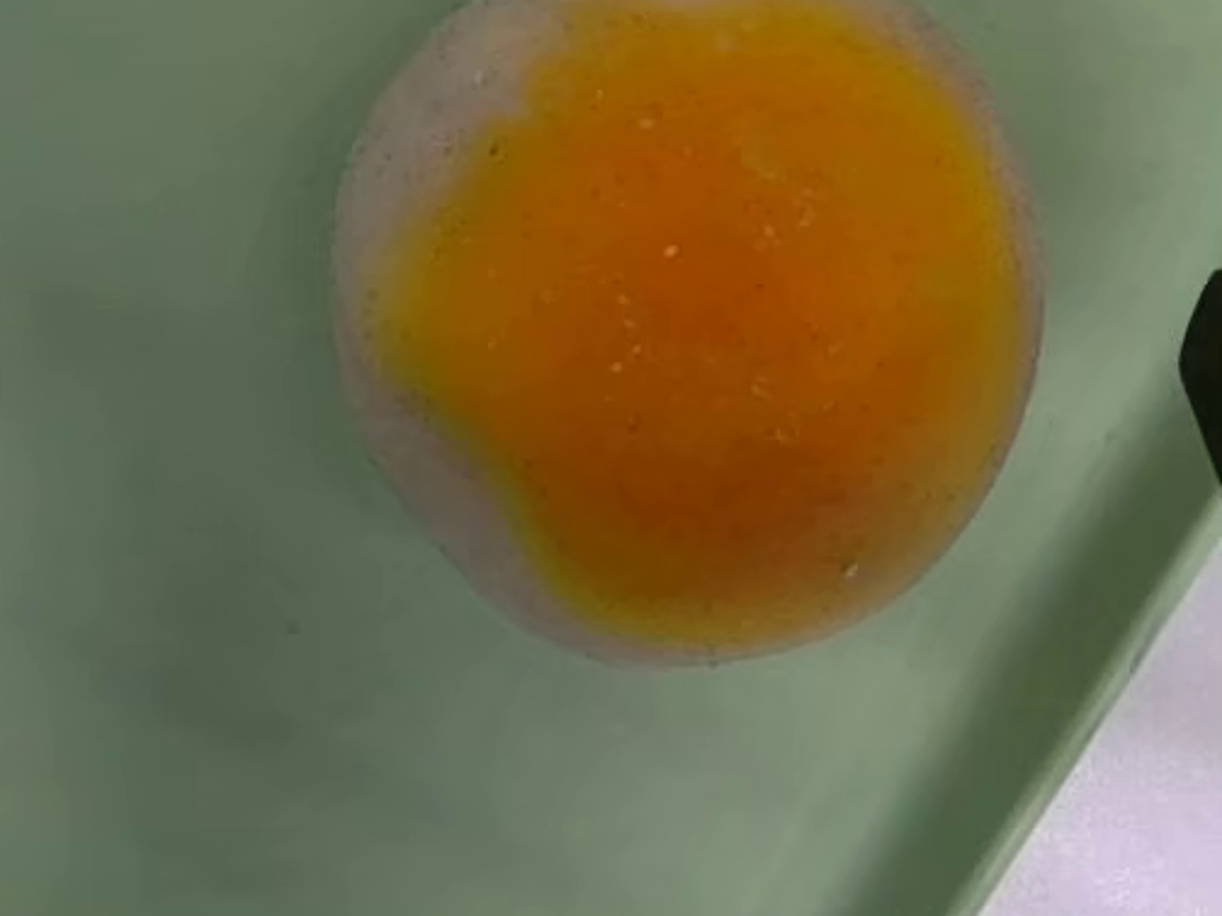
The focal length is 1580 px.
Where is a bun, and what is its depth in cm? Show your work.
Position in the image: (686, 297)
Opposite edges: (335, 322), (1036, 283)
Size in pixels = sqrt((1036 - 335)**2 + (322 - 283)**2) = 702 px
Real size ~ 5.8 cm
Depth = focal length * real size / size in pixels = 1580 * 5.8 / 702 = 13.1 cm
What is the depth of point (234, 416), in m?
0.164
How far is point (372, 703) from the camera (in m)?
0.171
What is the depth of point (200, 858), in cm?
17.6
